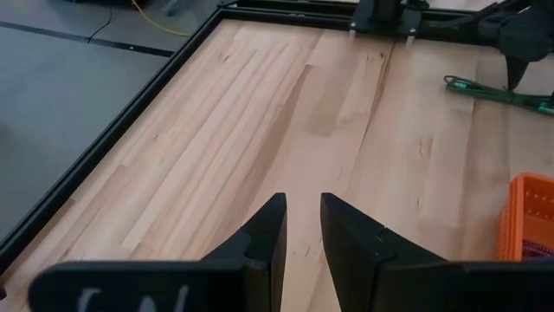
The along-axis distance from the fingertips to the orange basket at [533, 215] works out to 17.3 centimetres.
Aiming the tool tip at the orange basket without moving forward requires 27.2 centimetres right and 10.9 centimetres down.
